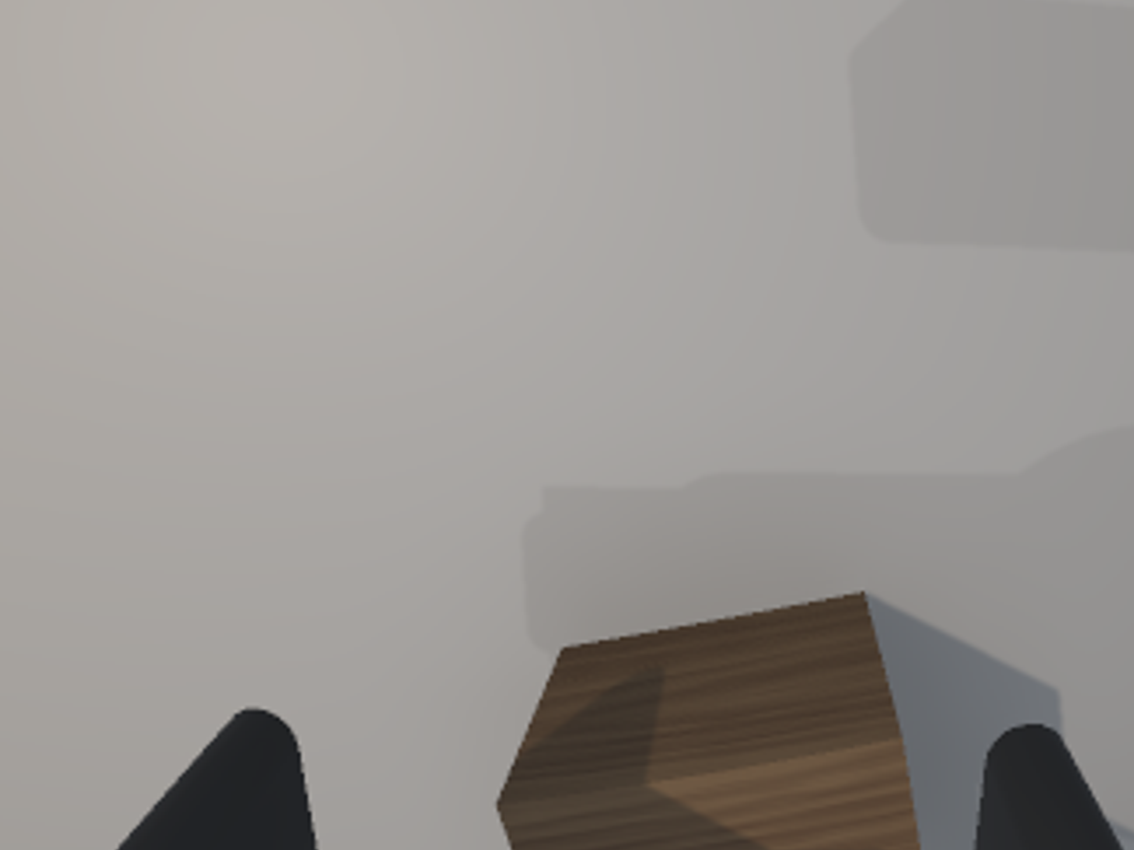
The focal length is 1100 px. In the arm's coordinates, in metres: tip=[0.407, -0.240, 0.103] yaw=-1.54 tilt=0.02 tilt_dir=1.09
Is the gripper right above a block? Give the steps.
Block: pixel (726, 848)
Where the gripper would land: (684, 570)
Error right in the picture ≈ 0.008 m
Error up in the picture ≈ -0.020 m
Picture right, in the arm's axes = (cos(yaw), sin(yaw)) = (cos(-1.54), sin(-1.54)) = (0.031, -1.000)
Picture up, in the arm's axes = (-sin(yaw), cos(yaw)) = (1.000, 0.031)
Move = error right · picture right + error up · picture up = 0.008 · (0.031, -1.000) + (-0.020) · (1.000, 0.031) = (-0.020, -0.009) m
Target = tip + move = (0.407, -0.240) + (-0.020, -0.009) = (0.387, -0.249) m
Distance to move = √((-0.020)² + (-0.009)²) = 0.022 m
Lined up (within 0.02 m)? 0.022 ≥ 0.02, so no
